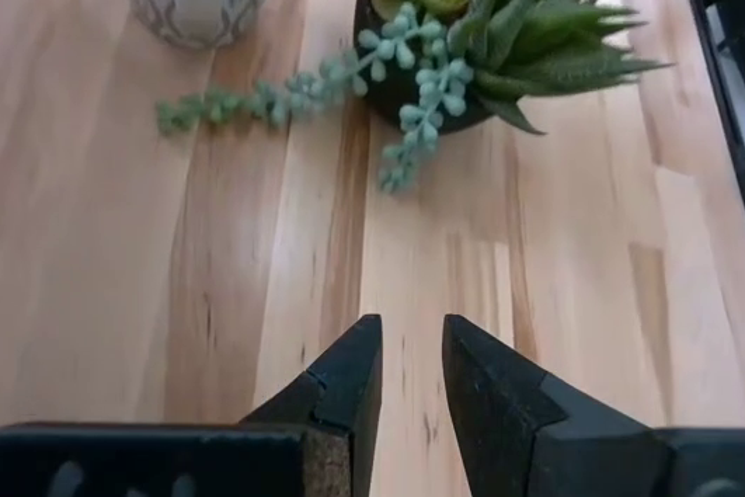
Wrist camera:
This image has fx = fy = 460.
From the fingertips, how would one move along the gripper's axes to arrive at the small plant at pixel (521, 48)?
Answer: Right: 4.9 cm / up: 7.2 cm / forward: 10.7 cm.
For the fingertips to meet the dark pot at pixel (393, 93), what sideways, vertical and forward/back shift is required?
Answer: Left: 0.2 cm / up: 5.5 cm / forward: 13.9 cm.
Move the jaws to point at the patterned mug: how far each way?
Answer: Left: 9.4 cm / up: 8.6 cm.
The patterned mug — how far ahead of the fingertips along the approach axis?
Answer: 13.8 cm.
